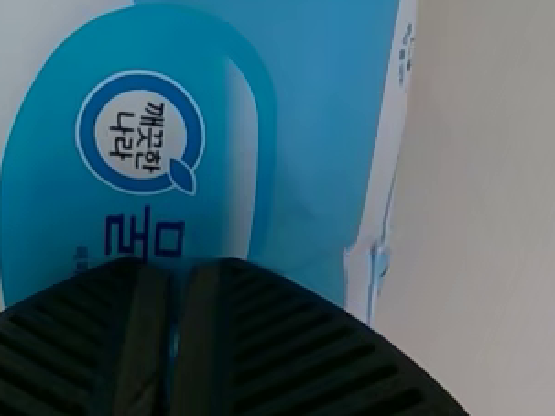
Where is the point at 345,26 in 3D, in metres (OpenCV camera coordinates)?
(0.010, -0.028, 0.111)

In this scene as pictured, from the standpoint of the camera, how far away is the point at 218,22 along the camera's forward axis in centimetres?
10.8

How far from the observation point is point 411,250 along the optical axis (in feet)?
0.524

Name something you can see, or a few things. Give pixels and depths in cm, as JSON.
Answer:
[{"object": "wet wipes pack", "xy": [138, 132], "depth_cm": 11.0}]

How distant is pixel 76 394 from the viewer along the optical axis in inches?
3.42

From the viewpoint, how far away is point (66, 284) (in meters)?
0.107

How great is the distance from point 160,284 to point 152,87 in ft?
0.099

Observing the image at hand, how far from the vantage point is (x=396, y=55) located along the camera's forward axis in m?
0.114

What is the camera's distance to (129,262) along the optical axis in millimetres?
112

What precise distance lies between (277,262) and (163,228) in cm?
2.0

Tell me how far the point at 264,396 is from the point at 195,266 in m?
0.032

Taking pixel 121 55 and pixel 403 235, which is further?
pixel 403 235

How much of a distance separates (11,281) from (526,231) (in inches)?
4.20

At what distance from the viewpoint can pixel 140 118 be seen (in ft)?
0.358

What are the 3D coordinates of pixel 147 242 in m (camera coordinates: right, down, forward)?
(-0.021, 0.006, 0.114)

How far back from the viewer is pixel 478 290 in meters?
0.161

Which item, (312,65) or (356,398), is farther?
(312,65)

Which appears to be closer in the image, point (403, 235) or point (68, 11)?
point (68, 11)
